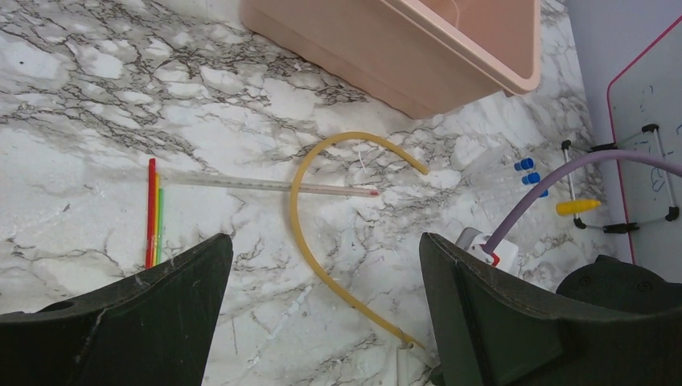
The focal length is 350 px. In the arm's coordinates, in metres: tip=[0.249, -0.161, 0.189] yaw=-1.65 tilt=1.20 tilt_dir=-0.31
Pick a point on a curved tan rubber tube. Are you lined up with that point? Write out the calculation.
Curved tan rubber tube: at (337, 138)
Spot straight below the gripper: (228, 265)
Offset right in the picture ≈ 0.102 m
Offset up in the picture ≈ 0.136 m
Picture right, in the arm's axes = (cos(yaw), sin(yaw)) = (cos(-1.65), sin(-1.65)) = (-0.079, -0.997)
Picture up, in the arm's axes = (-sin(yaw), cos(yaw)) = (0.997, -0.079)
Move = offset right * picture right + offset up * picture up = 0.102 * (-0.079, -0.997) + 0.136 * (0.997, -0.079) = (0.128, -0.112) m
Target = tip + move = (0.249, -0.161) + (0.128, -0.112) = (0.377, -0.273) m
Distance to move = sqrt(0.128^2 + (-0.112)^2) = 0.170 m
Lined up (within 0.02 m)? 0.170 >= 0.02, so no
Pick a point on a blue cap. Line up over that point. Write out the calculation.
Blue cap: at (527, 164)
Spot straight below the gripper: (228, 265)
Offset right in the picture ≈ 0.306 m
Offset up in the picture ≈ 0.118 m
Picture right, in the arm's axes = (cos(yaw), sin(yaw)) = (cos(-1.65), sin(-1.65)) = (-0.079, -0.997)
Picture up, in the arm's axes = (-sin(yaw), cos(yaw)) = (0.997, -0.079)
Move = offset right * picture right + offset up * picture up = 0.306 * (-0.079, -0.997) + 0.118 * (0.997, -0.079) = (0.093, -0.314) m
Target = tip + move = (0.249, -0.161) + (0.093, -0.314) = (0.342, -0.475) m
Distance to move = sqrt(0.093^2 + (-0.314)^2) = 0.327 m
Lined up to begin with (within 0.02 m)? 0.327 >= 0.02, so no
